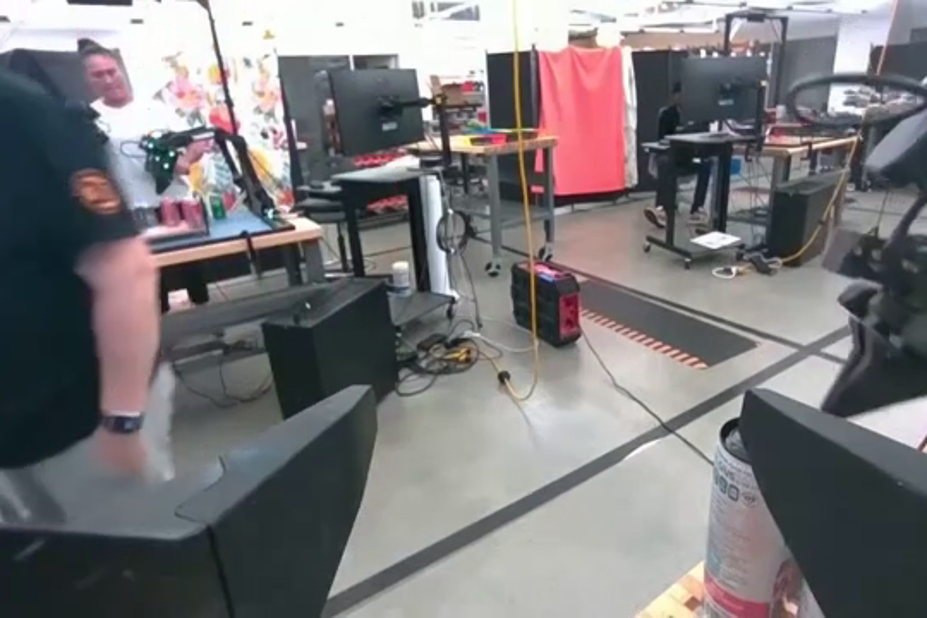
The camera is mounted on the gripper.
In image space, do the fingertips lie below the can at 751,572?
No.
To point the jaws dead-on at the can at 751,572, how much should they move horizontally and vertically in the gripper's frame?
You'd move 14.3 centimetres right and 21.9 centimetres down.
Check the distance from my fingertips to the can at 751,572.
I'd put it at 31.7 centimetres.
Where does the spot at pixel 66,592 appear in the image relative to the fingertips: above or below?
The spot at pixel 66,592 appears below the fingertips in the image.
